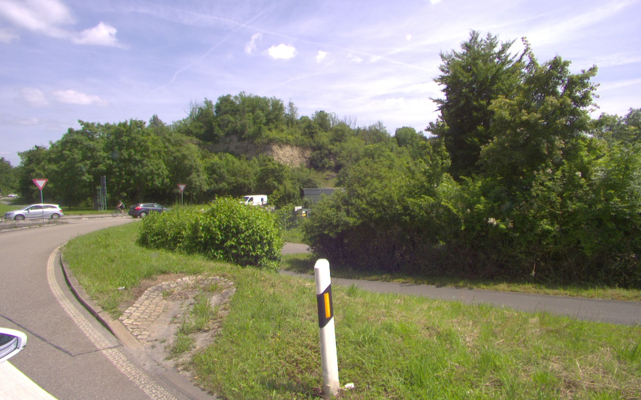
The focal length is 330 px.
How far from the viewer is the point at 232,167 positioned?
7724 cm

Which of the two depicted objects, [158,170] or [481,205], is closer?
[481,205]

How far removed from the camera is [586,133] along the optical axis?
11.8 meters

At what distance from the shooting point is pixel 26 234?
653 inches

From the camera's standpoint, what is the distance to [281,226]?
10146 millimetres

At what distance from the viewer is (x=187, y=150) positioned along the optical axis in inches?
2147

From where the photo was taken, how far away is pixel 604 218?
9.11 meters

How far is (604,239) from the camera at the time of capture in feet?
29.5

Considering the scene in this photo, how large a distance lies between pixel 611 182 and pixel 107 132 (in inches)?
2240

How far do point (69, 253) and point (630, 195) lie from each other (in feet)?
48.9

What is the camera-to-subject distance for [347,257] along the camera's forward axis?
51.8ft

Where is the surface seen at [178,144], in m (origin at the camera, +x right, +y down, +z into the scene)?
(-23.54, -8.83, 55.93)

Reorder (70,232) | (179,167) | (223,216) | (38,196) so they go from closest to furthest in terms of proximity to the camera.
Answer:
(223,216)
(70,232)
(179,167)
(38,196)

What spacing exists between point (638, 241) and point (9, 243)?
2071cm

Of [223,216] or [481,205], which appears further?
[481,205]

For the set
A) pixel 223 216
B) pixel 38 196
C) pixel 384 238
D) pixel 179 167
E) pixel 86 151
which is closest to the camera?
pixel 223 216

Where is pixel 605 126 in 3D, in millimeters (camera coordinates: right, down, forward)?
(8797, -2189, 10301)

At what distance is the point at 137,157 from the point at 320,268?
42.7 meters

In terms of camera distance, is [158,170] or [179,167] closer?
[158,170]

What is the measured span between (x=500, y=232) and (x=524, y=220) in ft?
2.54

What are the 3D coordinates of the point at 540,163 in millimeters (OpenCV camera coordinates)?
(7304, -1156, 11080)

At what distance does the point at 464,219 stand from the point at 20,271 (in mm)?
11920

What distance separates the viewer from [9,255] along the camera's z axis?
390 inches
